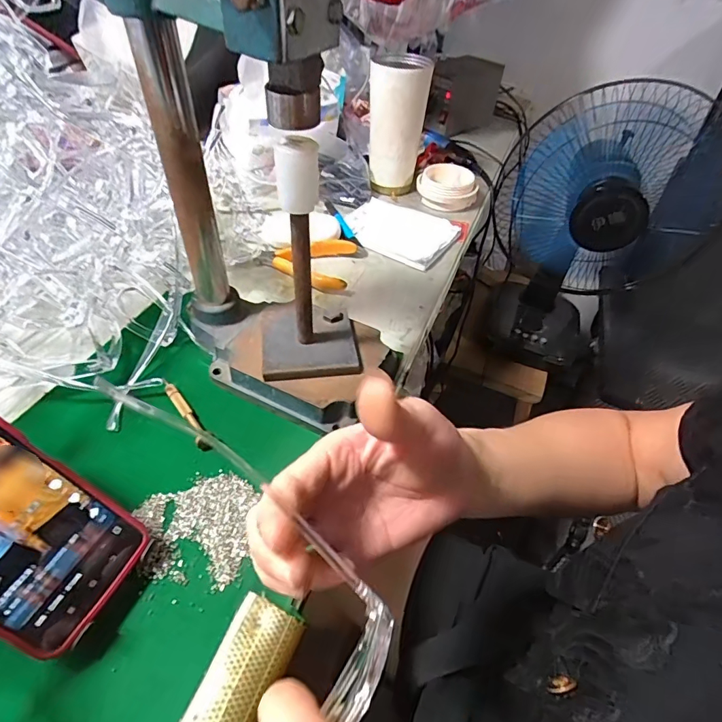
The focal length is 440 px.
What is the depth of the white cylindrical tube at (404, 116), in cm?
62.9
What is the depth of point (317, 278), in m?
0.51
